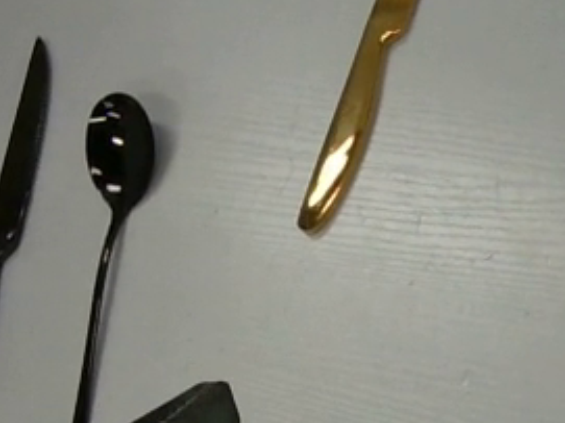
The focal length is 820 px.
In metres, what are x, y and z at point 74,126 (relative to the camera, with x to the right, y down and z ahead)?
(-0.103, -0.042, 0.446)

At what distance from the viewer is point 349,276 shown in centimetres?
35.6

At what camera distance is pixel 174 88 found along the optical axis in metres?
0.427

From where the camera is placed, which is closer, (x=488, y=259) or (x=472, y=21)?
(x=488, y=259)

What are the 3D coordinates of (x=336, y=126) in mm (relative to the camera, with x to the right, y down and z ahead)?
(25, -38, 377)

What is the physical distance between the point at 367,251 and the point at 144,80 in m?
0.155

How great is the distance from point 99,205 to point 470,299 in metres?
0.193

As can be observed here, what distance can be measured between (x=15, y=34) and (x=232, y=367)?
0.234 m

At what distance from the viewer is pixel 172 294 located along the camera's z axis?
39.0 centimetres

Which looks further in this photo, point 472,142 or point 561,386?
point 472,142

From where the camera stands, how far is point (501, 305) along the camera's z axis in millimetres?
323

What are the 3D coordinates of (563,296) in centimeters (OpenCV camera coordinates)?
(11.2, 3.4, 31.3)

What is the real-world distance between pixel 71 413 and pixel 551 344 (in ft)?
0.729

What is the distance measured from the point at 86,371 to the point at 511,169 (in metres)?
0.214

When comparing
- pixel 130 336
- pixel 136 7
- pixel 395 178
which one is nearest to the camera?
pixel 395 178

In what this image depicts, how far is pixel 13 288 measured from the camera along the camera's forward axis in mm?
429

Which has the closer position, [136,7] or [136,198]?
[136,198]

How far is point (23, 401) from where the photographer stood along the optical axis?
40.6cm

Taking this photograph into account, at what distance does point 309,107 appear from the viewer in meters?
0.390

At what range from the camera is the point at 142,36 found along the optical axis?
44.5 cm

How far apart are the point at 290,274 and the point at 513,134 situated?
0.376 ft

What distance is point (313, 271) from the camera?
363 millimetres

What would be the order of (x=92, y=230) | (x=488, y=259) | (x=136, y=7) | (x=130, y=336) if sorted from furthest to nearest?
(x=136, y=7)
(x=92, y=230)
(x=130, y=336)
(x=488, y=259)
